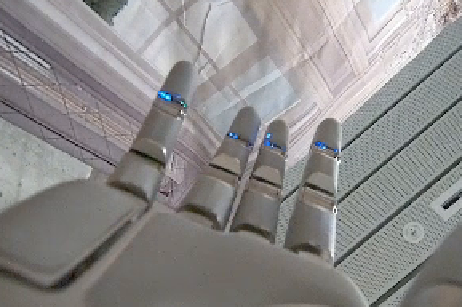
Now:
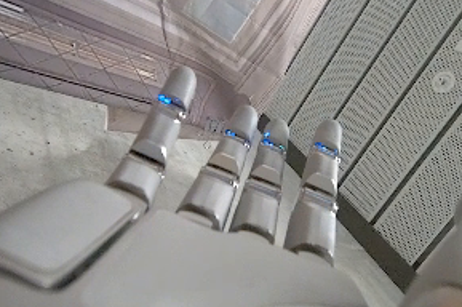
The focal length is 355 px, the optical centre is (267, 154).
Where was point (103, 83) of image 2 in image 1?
[98, 149]
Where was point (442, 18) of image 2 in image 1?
[422, 173]
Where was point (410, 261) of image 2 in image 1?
out of view
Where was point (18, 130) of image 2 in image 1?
out of view
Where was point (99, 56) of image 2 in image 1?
[105, 124]
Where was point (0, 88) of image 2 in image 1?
out of view
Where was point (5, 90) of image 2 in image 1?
out of view
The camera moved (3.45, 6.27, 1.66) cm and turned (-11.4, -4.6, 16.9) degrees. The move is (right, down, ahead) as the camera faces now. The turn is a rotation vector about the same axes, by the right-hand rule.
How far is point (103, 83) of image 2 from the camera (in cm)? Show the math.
Match in image 1: (98, 149)
Lens distortion: small, but non-square pixels can throw off triangulation
Estimated depth ~ 63.9 cm
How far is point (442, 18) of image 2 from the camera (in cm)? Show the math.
Match in image 1: (422, 173)
Lens distortion: small, but non-square pixels can throw off triangulation
Estimated depth ~ 130.0 cm
